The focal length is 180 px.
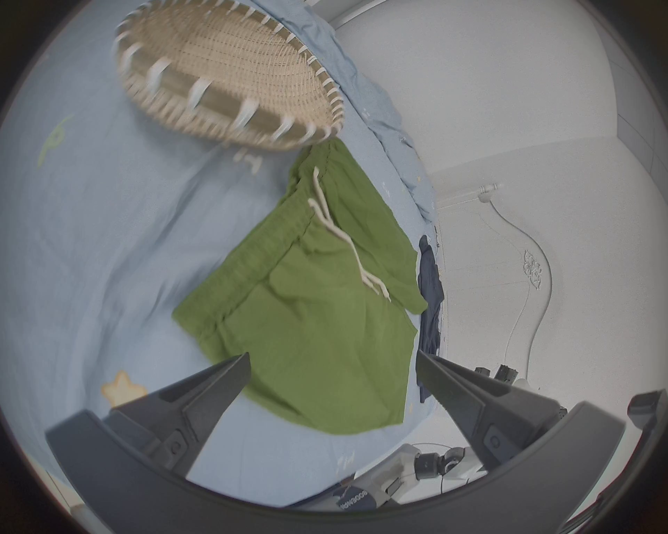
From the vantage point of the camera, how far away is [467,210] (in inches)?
42.01

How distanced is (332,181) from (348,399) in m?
0.278

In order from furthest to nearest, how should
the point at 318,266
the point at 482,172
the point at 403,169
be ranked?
the point at 482,172 > the point at 403,169 > the point at 318,266

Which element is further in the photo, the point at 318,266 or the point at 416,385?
the point at 416,385

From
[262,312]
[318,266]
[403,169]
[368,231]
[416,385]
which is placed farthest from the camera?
[403,169]

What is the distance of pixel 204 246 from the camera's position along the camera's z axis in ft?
0.423

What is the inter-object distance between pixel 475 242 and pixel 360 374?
3.767ft

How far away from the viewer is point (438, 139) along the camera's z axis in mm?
1261

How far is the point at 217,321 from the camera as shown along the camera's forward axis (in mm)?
114

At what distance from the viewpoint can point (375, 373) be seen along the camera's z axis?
0.269m

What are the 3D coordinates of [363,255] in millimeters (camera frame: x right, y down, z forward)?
(46, -18, 278)

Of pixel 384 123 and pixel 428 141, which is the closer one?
pixel 384 123

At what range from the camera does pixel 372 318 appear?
270mm

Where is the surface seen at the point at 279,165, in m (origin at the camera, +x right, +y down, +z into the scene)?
(-0.067, -0.127, 0.201)

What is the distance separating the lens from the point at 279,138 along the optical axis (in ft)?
0.362

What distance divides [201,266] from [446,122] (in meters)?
1.892

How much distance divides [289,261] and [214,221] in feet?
0.252

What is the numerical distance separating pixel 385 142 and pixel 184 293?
70.3 centimetres

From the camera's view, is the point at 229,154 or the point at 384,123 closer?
the point at 229,154

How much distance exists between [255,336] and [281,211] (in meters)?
0.108

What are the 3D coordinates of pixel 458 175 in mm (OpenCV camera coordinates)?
(1143, -850, 1350)

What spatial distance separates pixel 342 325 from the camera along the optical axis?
0.187 metres

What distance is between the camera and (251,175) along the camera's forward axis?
0.556 feet
